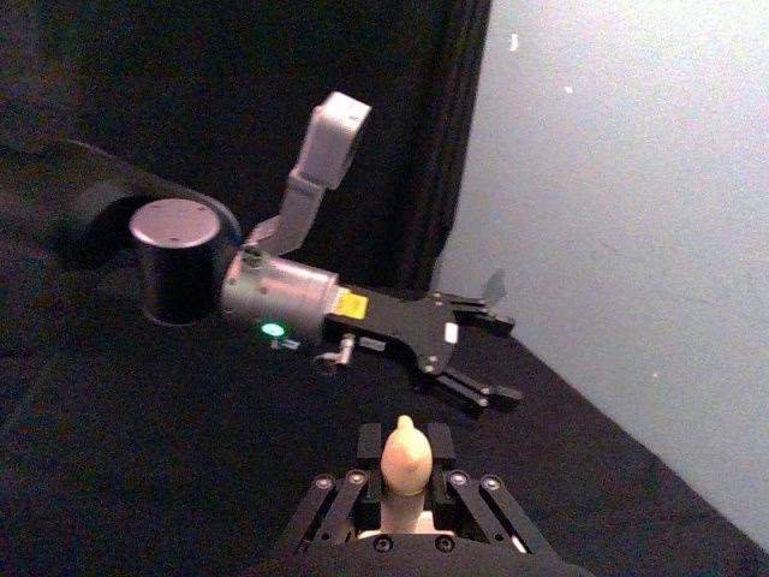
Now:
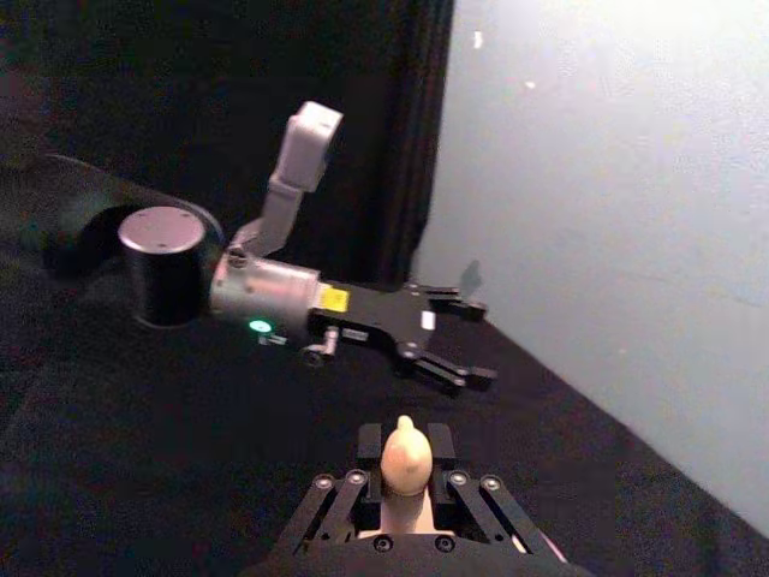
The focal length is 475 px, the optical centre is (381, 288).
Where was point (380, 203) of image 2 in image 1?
[404, 206]
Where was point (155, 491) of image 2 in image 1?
[153, 496]
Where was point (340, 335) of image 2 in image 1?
[357, 344]
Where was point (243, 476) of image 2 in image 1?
[246, 486]
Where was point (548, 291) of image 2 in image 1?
[576, 306]
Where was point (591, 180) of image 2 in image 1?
[629, 192]
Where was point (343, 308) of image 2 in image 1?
[360, 315]
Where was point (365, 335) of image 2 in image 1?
[383, 346]
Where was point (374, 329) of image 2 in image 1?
[393, 340]
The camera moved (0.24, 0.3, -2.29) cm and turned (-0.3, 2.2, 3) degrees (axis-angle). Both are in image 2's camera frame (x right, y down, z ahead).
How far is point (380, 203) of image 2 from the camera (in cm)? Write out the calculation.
Match in image 1: (404, 206)
Lens distortion: small
With the camera's turn undone = (404, 206) rotated by (0.3, -2.2, -3) degrees = (381, 203)
Parallax in x = 381 - 380 = 1 px, too small to triangulate
Depth by eye ≈ 100.3 cm
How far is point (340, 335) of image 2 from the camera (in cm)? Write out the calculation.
Match in image 1: (357, 344)
Lens distortion: small
With the camera's turn undone = (357, 344) rotated by (0.3, -2.2, -3) degrees = (342, 343)
Parallax in y = 343 - 335 = 8 px, too small to triangulate
Depth by eye ≈ 37.3 cm
